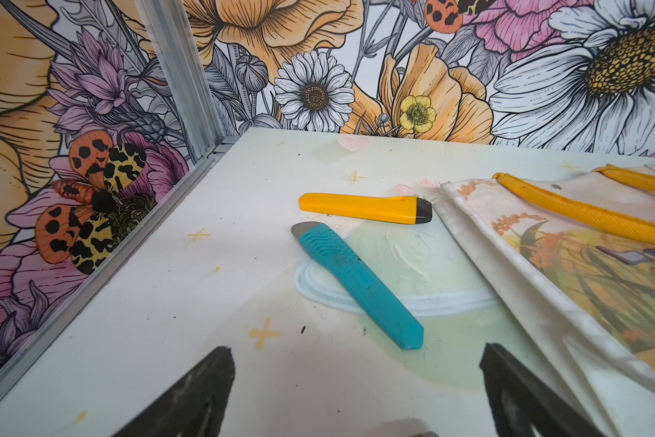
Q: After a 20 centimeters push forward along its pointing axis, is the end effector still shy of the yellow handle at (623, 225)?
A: no
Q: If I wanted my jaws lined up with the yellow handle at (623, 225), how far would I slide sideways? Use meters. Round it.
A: right 0.22
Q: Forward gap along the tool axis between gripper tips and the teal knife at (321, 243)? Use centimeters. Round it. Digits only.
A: 13
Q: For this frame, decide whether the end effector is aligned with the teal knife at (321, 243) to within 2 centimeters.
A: no
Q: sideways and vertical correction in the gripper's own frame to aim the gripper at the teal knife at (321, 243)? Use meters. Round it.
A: left 0.04; down 0.04
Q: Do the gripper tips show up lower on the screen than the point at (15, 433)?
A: no
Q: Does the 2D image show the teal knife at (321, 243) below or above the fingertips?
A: above
